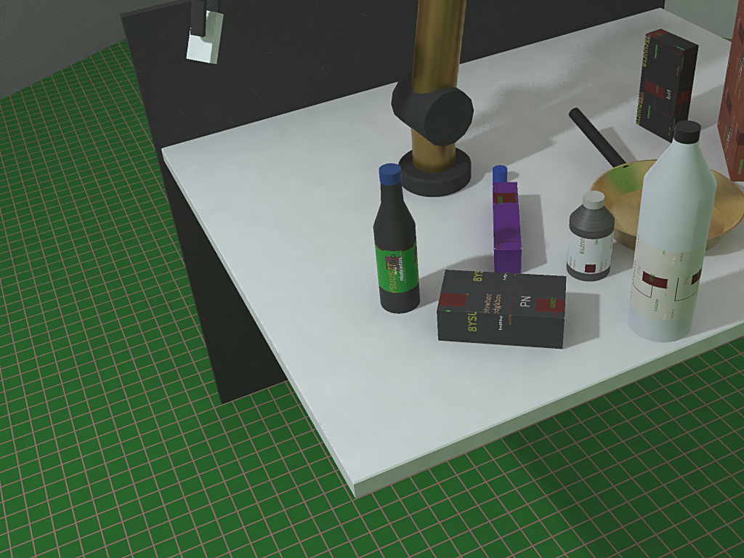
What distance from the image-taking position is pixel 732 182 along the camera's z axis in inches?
57.84

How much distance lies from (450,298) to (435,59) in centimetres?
42.3

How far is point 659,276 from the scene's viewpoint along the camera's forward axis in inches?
46.89

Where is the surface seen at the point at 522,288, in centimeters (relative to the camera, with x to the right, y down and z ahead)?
(21.1, 1.4, 128.1)

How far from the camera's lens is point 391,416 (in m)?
1.19

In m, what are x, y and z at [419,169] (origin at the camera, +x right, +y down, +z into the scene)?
(0.083, -0.191, 1.595)

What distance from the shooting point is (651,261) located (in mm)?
1186

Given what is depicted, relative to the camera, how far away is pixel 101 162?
3.25m

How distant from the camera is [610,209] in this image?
150.9 cm

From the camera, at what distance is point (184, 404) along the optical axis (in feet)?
7.40

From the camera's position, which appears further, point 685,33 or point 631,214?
point 685,33

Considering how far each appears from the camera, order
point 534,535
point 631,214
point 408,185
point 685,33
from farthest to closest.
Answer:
point 685,33, point 534,535, point 408,185, point 631,214

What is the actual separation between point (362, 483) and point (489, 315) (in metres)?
0.30

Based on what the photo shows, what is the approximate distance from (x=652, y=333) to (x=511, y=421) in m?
0.24

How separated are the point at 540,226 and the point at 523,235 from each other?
1.54 inches

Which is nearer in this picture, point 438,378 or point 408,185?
point 438,378

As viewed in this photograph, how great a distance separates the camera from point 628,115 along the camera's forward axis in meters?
1.76

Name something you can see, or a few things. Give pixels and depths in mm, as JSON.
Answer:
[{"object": "box", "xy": [208, 42], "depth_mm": 1266}]
